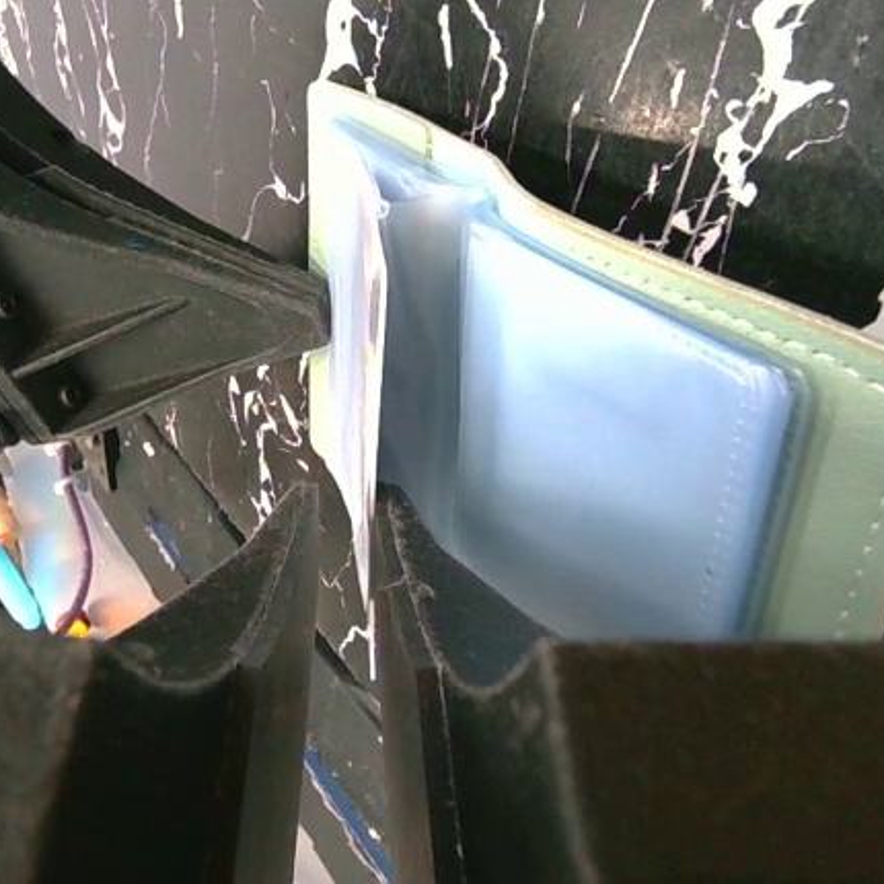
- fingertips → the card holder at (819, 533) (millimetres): 78
